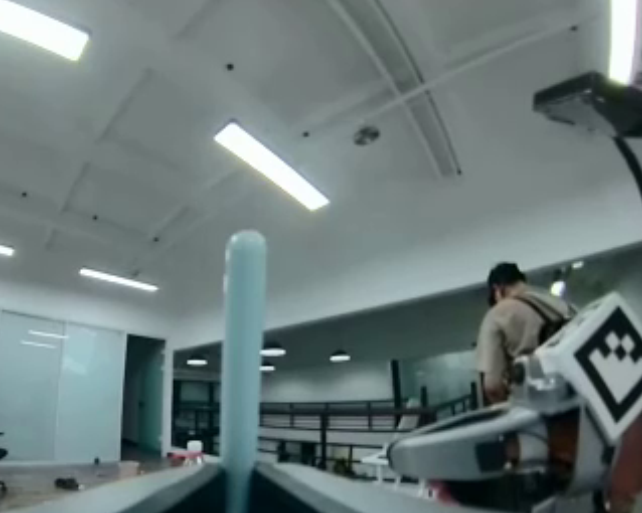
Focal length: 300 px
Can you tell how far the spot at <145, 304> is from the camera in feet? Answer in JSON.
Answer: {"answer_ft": 17}
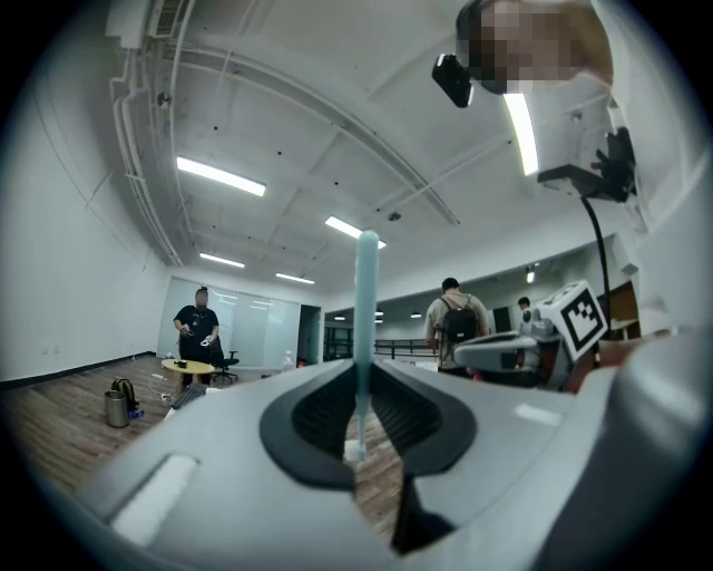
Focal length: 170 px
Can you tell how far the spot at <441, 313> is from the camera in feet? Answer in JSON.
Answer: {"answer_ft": 5}
